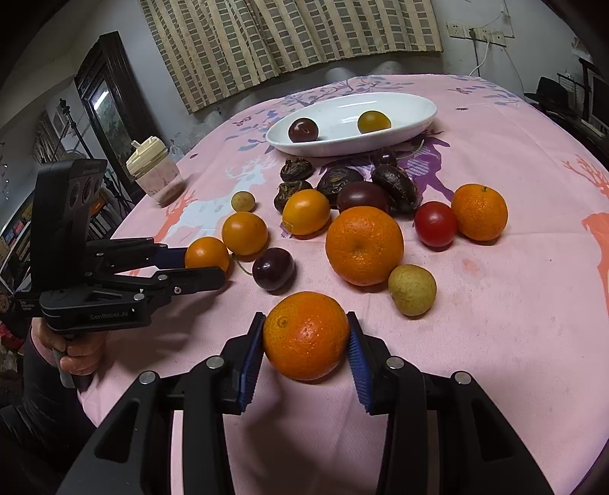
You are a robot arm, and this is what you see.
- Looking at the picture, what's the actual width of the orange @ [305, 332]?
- ~1.5 inches
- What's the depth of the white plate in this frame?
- ~11.2 inches
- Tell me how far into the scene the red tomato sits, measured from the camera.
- ~5.1 inches
